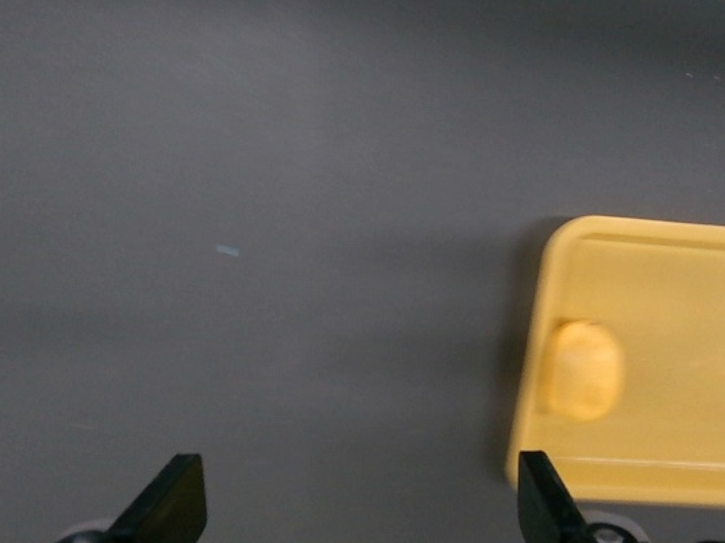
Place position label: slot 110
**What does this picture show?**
It shows a robot gripper's view of a grey surface with a yellow tray holding a rounded yellowish object at the right.

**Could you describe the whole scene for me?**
A yellow tray with rounded corners sits on a plain dark grey surface, partly cut off by the right edge, and it holds a rounded yellowish object. Two black gripper fingers poke in from the bottom of the view. There is also a tiny pale blue mark on the otherwise mostly bare surface.

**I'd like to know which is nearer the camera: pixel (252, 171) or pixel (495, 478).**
Pixel (252, 171) is nearer the lens.

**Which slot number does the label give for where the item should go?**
The label gives slot 110.

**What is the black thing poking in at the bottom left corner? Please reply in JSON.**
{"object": "gripper finger"}

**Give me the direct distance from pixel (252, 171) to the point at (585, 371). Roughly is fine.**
I'd say 13 in.

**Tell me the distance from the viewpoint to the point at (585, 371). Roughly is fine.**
Roughly 17 in.

